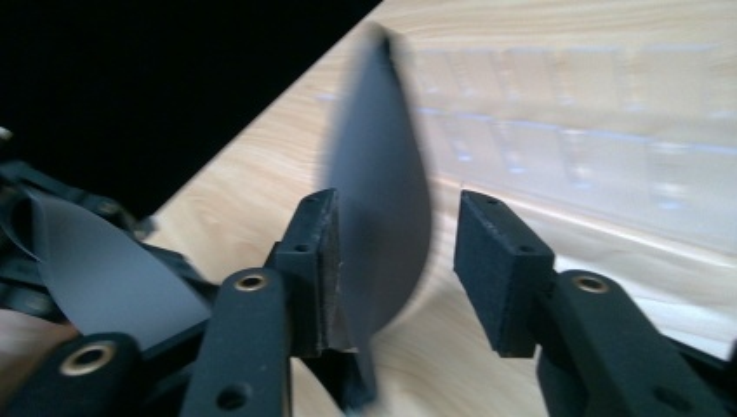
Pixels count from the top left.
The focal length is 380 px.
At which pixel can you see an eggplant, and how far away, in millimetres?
I can't tell, because I don't see any eggplant.
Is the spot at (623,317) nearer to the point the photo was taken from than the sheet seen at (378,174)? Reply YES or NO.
YES
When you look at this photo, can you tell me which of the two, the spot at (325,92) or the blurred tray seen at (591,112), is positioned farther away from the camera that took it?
the spot at (325,92)
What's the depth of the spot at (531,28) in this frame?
377 mm
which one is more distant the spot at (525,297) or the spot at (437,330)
the spot at (437,330)
